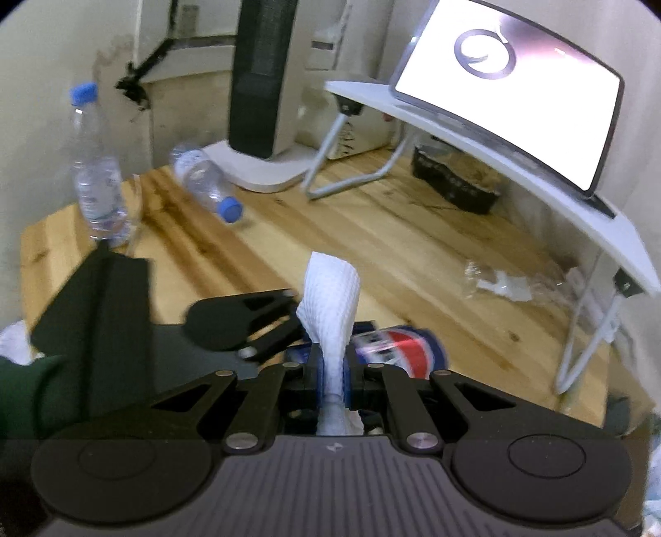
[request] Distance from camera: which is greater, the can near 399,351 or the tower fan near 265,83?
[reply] The tower fan.
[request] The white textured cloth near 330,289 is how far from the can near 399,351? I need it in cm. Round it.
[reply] 7cm.
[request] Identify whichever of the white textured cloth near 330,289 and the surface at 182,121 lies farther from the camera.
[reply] The surface at 182,121.
